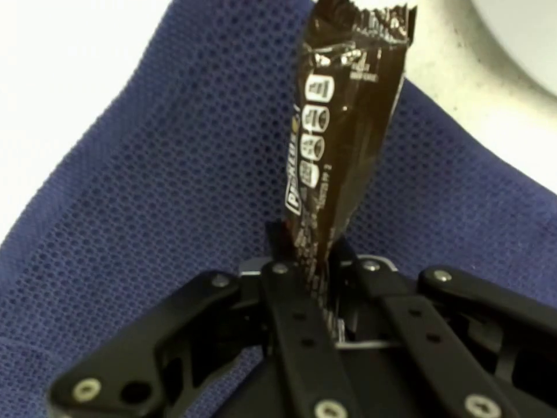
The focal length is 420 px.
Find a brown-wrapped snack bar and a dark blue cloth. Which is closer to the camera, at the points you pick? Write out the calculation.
Brown-wrapped snack bar: pixel (356, 39), depth ~ 10.7 cm
Dark blue cloth: pixel (149, 209), depth ~ 20.5 cm
Compare the depths: 10.7 < 20.5
Closer to the camera: brown-wrapped snack bar
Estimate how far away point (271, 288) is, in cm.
11.1
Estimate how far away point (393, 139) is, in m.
0.191
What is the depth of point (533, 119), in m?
0.206
